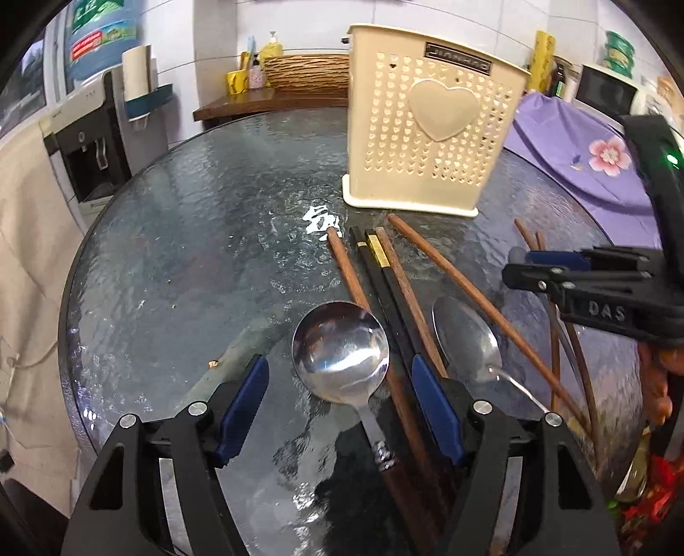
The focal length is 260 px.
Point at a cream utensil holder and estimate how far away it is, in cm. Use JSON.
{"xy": [433, 105], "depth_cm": 14.6}
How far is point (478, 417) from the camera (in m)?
0.07
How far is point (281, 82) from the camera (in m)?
0.63
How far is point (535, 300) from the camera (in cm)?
16.7
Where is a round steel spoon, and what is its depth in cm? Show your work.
Pixel: (340, 348)
Endpoints: (331, 402), (388, 348)
Apparent size = sqrt((388 - 331)**2 + (402 - 348)**2) = 79 px
Physical size ~ 3.5 cm
Depth = focal length * physical size / apparent size = 260 * 3.5 / 79 = 11.5 cm
